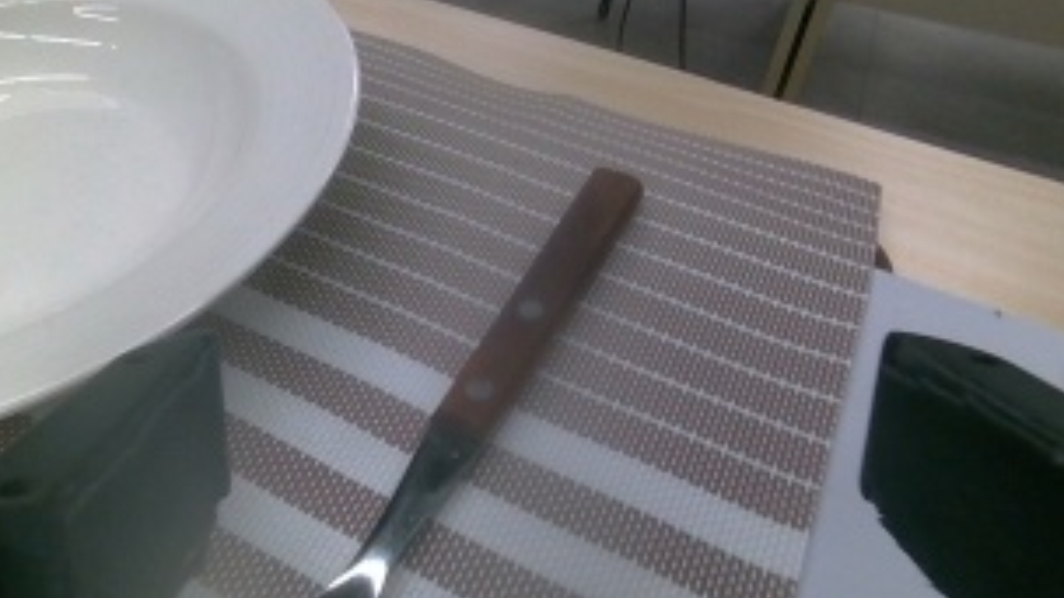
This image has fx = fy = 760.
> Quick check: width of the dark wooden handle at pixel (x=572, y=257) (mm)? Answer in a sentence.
The span of the dark wooden handle at pixel (x=572, y=257) from edge to edge is 14 millimetres.
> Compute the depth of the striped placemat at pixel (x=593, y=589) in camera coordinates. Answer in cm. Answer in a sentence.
The estimated depth of the striped placemat at pixel (x=593, y=589) from the camera is 15.0 centimetres.
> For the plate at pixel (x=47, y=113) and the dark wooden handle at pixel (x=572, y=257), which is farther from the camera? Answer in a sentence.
Between the plate at pixel (x=47, y=113) and the dark wooden handle at pixel (x=572, y=257), the one lying at greater depth is the plate.
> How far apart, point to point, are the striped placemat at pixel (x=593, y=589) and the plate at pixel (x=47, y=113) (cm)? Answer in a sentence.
The segment joining the striped placemat at pixel (x=593, y=589) and the plate at pixel (x=47, y=113) has a length of 22.0 centimetres.
